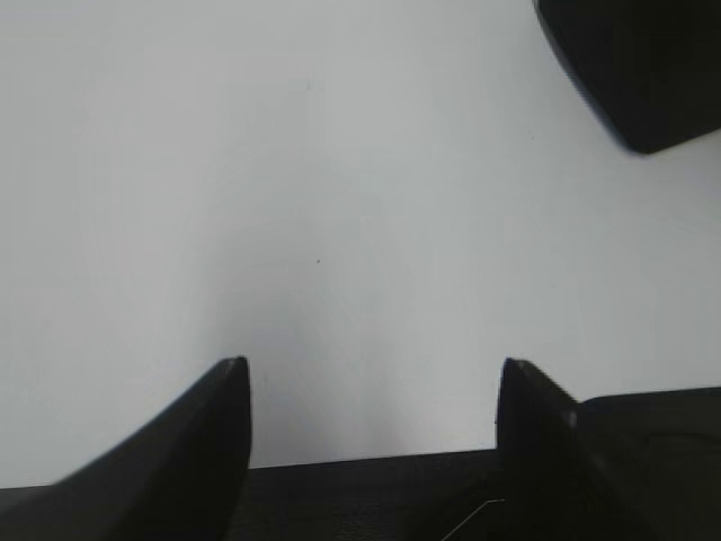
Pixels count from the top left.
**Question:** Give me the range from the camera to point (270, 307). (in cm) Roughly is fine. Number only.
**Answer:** 33

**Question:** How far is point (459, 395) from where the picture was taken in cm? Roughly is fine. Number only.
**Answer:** 31

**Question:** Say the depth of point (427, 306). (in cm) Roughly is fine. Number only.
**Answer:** 32

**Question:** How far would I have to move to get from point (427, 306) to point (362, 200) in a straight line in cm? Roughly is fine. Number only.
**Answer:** 8

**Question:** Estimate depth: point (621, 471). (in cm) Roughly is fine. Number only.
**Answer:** 8

